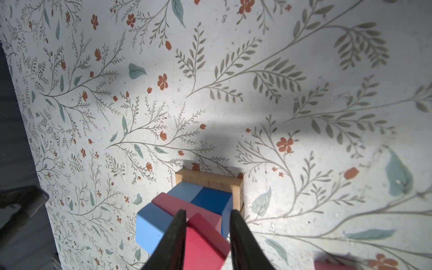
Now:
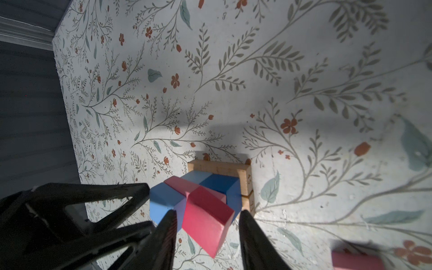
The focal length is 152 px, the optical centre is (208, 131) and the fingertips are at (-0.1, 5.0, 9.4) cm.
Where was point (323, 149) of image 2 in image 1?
[316, 170]
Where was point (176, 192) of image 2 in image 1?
[168, 214]
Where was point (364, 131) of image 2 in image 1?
[355, 157]
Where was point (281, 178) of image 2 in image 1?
[273, 193]
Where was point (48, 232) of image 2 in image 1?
out of view
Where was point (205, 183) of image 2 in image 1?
[197, 201]
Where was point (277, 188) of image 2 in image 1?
[268, 203]
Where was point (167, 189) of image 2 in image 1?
[157, 211]
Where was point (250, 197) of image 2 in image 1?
[241, 211]
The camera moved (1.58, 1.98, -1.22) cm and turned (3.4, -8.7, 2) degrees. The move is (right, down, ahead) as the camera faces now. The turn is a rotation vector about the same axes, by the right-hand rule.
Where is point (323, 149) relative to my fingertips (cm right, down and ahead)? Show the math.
In image 1: (316, 170)
Lens distortion: small
Without the rotation = (316, 170) rotated by (-3.4, 8.7, -2) degrees = (360, 181)
Disparity in x = 360 − 323 = 37 px
Pixels from centre = 360 − 208 = 152 px
Depth = (focal length × move right − pixels from centre × move ahead) ÷ disparity = (152 × 1.58 − 152 × (-1.22)) ÷ 37 = (240.16 − (-185.44)) ÷ 37 = 425.6 ÷ 37 = 11.5 cm
Right of the camera = (x − centre x) × depth ÷ focal length = (323 − 208) × 11.5 ÷ 152 = 8.7 cm
Down from the camera = (y − centre y) × depth ÷ focal length = (149 − 131) × 11.5 ÷ 152 = 1.4 cm
Offset = (right, down, depth) − fingertips = (8.7, 1.4, 11.5) − (-0.1, 5.0, 9.4) = (8.8, -3.6, 2.1) cm
If I closed now, would that point be between the fingertips? no
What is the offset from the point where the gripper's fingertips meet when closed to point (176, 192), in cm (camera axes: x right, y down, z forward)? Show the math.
In image 1: (168, 214)
Lens distortion: small
Without the rotation = (168, 214) rotated by (-3.4, 8.7, -2) degrees = (194, 225)
Disparity in y = 225 − 192 = 33 px
Pixels from centre = 225 − 131 = 94 px
Depth = (focal length × move down − pixels from centre × move ahead) ÷ disparity = (152 × 1.98 − 94 × (-1.22)) ÷ 33 = (300.96 − (-114.68)) ÷ 33 = 415.64 ÷ 33 = 12.6 cm
Right of the camera ≈ -2.6 cm
Down from the camera ≈ 4.7 cm
Offset = (right, down, depth) − fingertips = (-2.6, 4.7, 12.6) − (-0.1, 5.0, 9.4) = (-2.5, -0.3, 3.2) cm
If I closed now, would that point be between the fingertips? no
